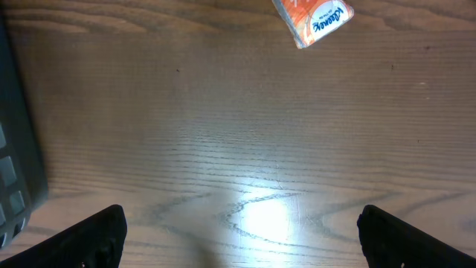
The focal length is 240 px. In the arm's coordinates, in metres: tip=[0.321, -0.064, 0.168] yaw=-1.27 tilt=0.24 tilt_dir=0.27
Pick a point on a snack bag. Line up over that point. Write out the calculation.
Snack bag: at (313, 17)
Going straight down, the gripper lands at: (238, 130)
Offset right in the picture ~ 0.066 m
Offset up in the picture ~ 0.109 m
Picture right, in the arm's axes = (cos(yaw), sin(yaw)) = (cos(-1.27), sin(-1.27)) = (0.296, -0.955)
Picture up, in the arm's axes = (-sin(yaw), cos(yaw)) = (0.955, 0.296)
Move = offset right * picture right + offset up * picture up = 0.066 * (0.296, -0.955) + 0.109 * (0.955, 0.296) = (0.124, -0.031) m
Target = tip + move = (0.321, -0.064) + (0.124, -0.031) = (0.445, -0.095) m
Length of the move = sqrt(0.124**2 + (-0.031)**2) = 0.128 m
Lined up before the move (within 0.02 m)? 0.128 >= 0.02, so no
